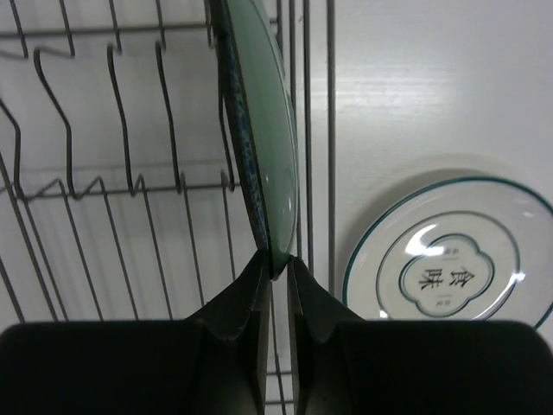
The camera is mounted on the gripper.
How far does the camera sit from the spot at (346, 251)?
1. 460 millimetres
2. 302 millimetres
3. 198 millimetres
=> 2. 302 millimetres
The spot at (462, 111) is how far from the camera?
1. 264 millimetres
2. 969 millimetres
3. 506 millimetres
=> 1. 264 millimetres
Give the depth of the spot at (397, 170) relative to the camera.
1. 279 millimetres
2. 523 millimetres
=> 1. 279 millimetres
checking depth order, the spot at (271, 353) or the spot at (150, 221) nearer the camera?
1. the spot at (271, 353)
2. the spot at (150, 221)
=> 2. the spot at (150, 221)
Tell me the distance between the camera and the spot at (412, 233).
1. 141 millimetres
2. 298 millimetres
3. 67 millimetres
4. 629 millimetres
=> 2. 298 millimetres
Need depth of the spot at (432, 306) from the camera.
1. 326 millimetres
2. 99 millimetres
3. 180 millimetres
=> 1. 326 millimetres
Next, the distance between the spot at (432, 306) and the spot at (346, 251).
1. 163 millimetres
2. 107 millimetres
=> 2. 107 millimetres
